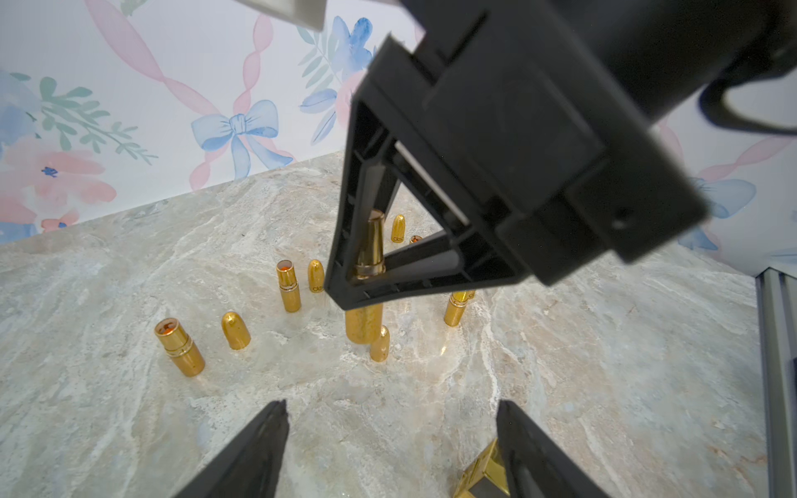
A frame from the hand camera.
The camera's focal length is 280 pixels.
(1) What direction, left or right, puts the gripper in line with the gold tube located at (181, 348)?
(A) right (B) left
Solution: B
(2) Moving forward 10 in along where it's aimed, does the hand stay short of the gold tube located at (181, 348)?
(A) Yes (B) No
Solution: B
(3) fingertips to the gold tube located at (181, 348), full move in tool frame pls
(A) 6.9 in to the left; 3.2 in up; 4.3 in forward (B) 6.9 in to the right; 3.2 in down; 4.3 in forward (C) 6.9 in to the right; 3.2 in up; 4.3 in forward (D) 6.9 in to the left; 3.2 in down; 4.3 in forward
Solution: D
